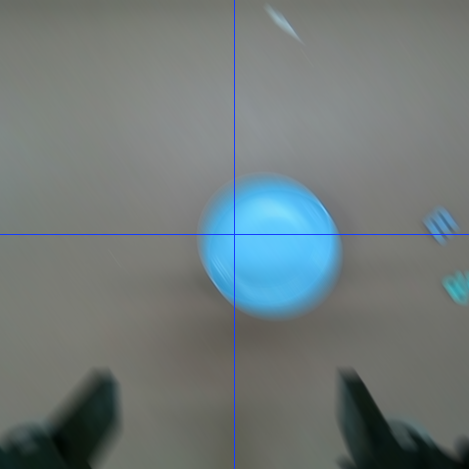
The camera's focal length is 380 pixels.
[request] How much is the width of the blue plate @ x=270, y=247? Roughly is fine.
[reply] 197 mm.
